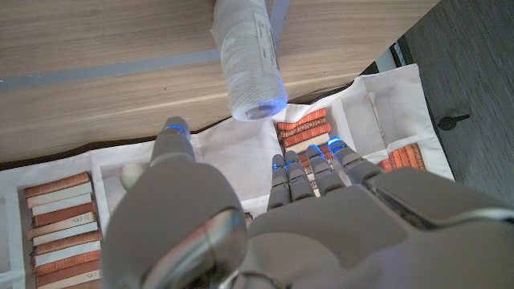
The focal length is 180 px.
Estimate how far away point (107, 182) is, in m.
0.373
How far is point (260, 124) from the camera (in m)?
0.400
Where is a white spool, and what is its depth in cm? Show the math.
Pixel: (242, 27)
Opposite edges: (222, 63), (274, 51)
Apparent size = sqrt((274 - 222)^2 + (63 - 51)^2) = 53 px
Physical size ≈ 4.4 cm
Depth = focal length * physical size / apparent size = 180 * 4.4 / 53 = 14.9 cm
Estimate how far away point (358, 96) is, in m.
0.443
